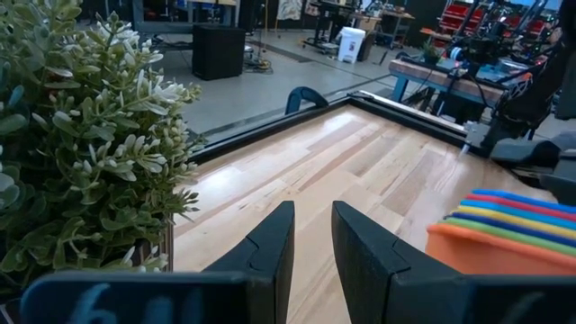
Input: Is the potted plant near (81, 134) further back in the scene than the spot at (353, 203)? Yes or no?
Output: no
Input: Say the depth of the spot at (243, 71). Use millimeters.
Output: The depth is 3926 millimeters.
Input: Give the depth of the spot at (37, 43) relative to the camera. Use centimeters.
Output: Its depth is about 11.5 centimeters.
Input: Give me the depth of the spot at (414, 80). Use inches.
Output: It's about 66.8 inches away.
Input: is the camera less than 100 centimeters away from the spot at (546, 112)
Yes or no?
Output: yes
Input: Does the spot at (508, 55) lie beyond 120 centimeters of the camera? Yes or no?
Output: yes
